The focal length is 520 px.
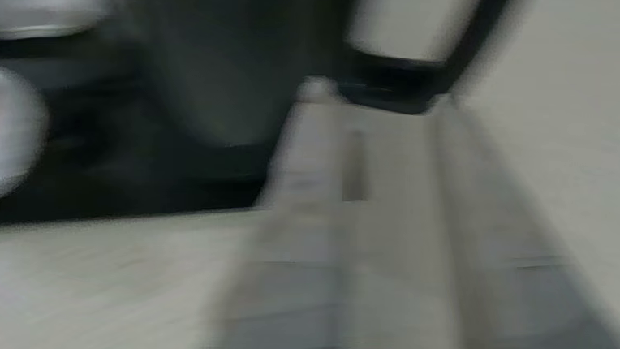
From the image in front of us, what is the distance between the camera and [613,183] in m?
0.371

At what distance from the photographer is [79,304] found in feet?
0.970

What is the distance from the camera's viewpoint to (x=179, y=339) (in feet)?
0.984

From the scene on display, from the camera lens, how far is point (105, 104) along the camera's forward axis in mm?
319

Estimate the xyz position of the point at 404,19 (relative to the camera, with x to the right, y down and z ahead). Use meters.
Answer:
(0.073, -0.119, 0.392)

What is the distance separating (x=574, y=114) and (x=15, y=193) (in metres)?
0.380

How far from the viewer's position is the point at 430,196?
1.144 ft

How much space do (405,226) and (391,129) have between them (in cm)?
6.9

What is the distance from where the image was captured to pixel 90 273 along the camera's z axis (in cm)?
30.1

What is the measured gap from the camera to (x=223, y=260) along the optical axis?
0.316 m

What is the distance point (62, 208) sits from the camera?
30.7 centimetres

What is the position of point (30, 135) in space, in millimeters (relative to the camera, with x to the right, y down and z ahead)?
(-155, -22, 299)

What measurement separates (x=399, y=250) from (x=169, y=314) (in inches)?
5.60

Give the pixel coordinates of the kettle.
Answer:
(243, 18)

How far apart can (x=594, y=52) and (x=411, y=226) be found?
0.225m
